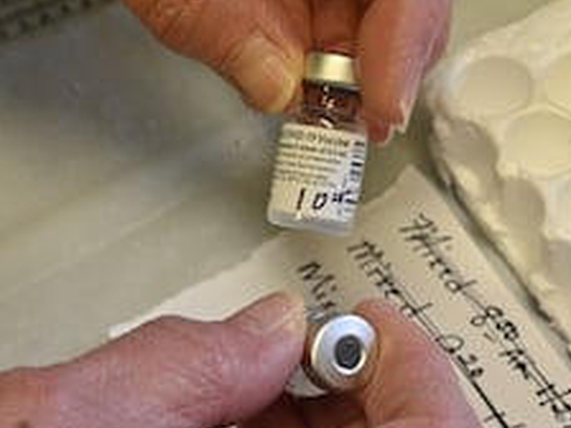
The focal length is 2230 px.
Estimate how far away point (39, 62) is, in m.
0.526
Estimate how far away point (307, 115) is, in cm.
45.9
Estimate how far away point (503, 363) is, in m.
0.462
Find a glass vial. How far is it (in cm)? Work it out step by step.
Pixel: (319, 151)
Edges: (309, 230), (335, 54)
Span in pixels = √((335 - 309)² + (230 - 54)²) = 178 px
Real span ≈ 3.6 cm
Distance from the camera = focal length × real span / span in pixels = 2230 × 3.6 / 178 = 45.1 cm
